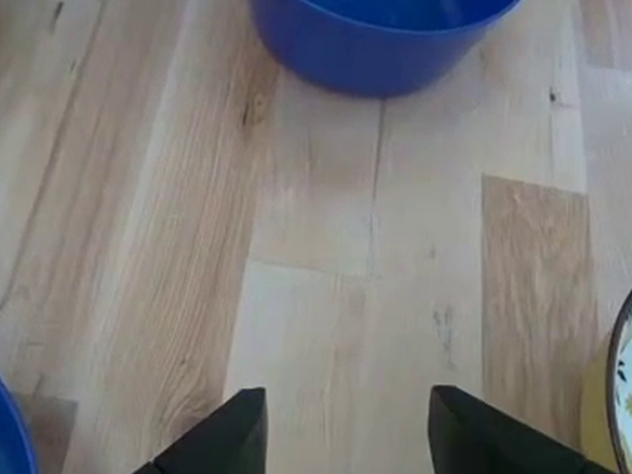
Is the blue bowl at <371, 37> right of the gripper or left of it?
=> Right.
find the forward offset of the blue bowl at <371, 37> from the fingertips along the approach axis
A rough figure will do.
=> 13 centimeters.
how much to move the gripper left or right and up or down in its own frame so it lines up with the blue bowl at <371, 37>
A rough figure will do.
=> Right by 1 centimeter, up by 8 centimeters.
